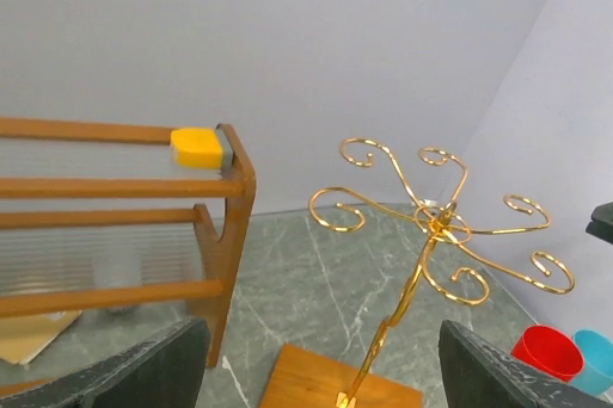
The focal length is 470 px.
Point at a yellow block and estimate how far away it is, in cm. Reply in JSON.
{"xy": [196, 149], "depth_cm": 42.6}
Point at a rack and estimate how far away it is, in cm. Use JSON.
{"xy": [26, 263], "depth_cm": 47.5}
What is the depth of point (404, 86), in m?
0.856
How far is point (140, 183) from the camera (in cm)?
39.0
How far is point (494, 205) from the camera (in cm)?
102.4
